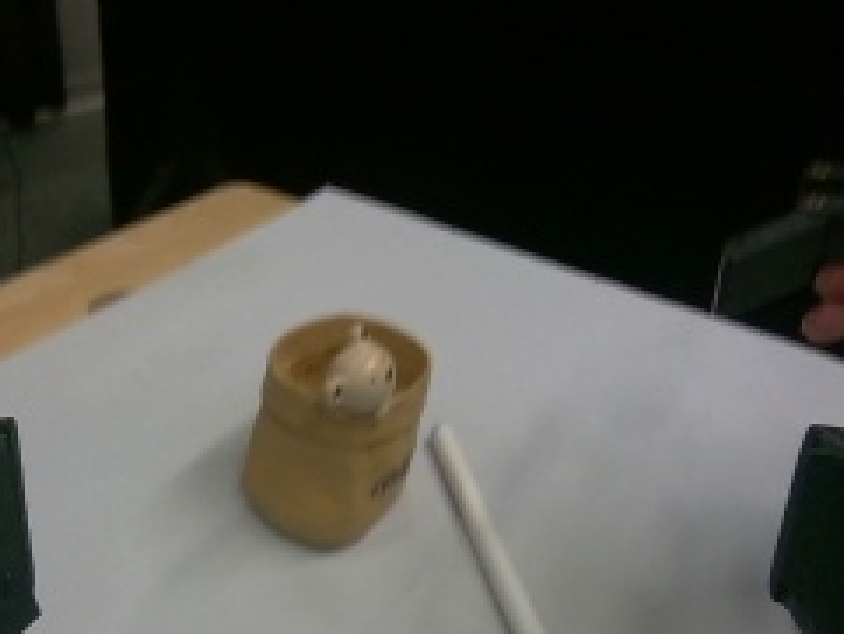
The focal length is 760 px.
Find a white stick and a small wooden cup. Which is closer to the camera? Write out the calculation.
White stick: pixel (488, 537), depth ≈ 34.9 cm
Small wooden cup: pixel (337, 436), depth ≈ 31.0 cm
Comparison: 31.0 < 34.9
Closer to the camera: small wooden cup
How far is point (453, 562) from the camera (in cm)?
34.9
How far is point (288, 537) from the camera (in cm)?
34.9
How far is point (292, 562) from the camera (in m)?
0.338
